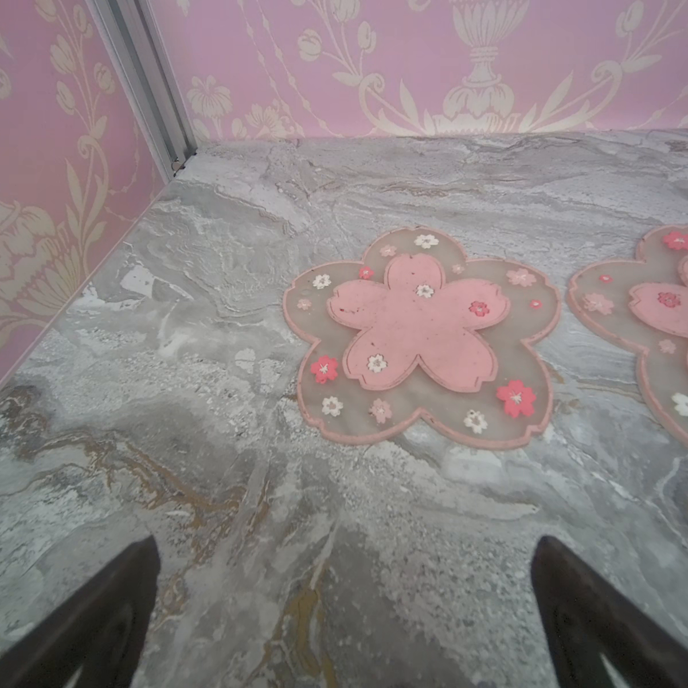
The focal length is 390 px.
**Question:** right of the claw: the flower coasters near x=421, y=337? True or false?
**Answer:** True

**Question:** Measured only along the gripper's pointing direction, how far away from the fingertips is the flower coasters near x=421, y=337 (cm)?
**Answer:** ~12.1 cm

